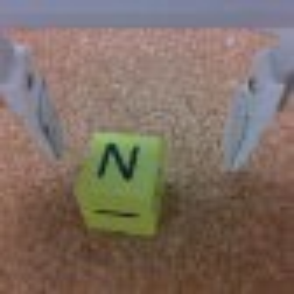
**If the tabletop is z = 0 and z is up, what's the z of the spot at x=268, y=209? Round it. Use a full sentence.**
Relative to the tabletop, the height of the spot at x=268, y=209 is 0.00 meters.

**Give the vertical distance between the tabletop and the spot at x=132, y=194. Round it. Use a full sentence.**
The spot at x=132, y=194 is 0.03 meters above the tabletop.

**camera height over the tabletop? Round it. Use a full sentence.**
The camera is 0.16 meters above the tabletop.

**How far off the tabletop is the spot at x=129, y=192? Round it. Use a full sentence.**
The spot at x=129, y=192 is 0.03 meters above the tabletop.

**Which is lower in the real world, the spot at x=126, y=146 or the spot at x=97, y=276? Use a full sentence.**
The one that's lower is the spot at x=97, y=276.

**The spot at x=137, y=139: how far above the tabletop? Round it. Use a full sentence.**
Relative to the tabletop, the height of the spot at x=137, y=139 is 0.03 meters.

